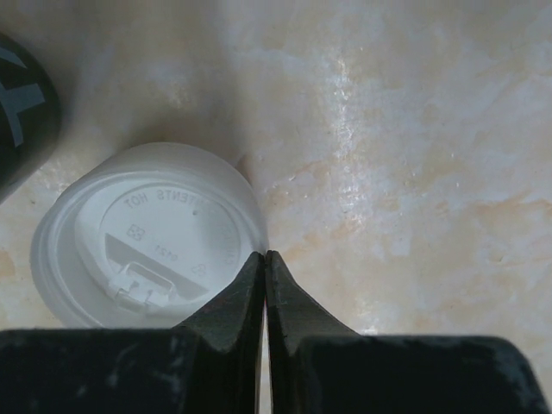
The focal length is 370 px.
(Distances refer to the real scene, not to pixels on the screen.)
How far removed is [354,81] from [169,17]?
8.6cm

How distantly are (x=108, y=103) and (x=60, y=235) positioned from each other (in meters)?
0.066

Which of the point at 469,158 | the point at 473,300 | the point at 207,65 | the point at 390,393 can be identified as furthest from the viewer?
the point at 473,300

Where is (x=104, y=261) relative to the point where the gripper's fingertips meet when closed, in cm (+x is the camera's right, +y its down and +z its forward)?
(-6.7, 0.1, 0.5)

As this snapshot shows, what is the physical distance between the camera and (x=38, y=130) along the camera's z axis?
0.462ft

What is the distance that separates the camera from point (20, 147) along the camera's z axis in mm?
126

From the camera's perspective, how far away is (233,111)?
17.6cm

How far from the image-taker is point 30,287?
0.210 meters

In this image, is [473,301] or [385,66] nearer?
[385,66]

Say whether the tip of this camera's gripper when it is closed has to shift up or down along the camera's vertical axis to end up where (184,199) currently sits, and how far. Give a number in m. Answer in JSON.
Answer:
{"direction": "up", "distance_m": 0.024}

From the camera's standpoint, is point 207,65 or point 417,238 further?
point 417,238

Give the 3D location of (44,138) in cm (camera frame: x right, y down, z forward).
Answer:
(-9.4, -2.8, 14.9)

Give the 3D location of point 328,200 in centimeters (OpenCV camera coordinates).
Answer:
(2.7, -0.3, 19.7)

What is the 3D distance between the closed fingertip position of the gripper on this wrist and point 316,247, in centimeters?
6.5

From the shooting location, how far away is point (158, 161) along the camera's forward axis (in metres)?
0.139

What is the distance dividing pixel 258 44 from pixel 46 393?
0.161m

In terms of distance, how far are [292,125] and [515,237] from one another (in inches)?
5.72

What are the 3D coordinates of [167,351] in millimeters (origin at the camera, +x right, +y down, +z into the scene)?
(-9, 13, 32)

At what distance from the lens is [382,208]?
0.659 feet

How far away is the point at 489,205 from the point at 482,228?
0.014m

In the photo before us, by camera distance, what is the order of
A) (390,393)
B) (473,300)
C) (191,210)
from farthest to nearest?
(473,300), (191,210), (390,393)

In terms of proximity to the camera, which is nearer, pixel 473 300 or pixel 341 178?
pixel 341 178

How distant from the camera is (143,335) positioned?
0.109 ft

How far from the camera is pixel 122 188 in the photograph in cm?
14.1

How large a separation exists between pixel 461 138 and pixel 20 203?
227 mm

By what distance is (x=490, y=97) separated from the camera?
17.9 cm

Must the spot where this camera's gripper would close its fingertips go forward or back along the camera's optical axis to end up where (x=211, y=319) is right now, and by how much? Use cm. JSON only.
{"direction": "back", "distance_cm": 6.7}
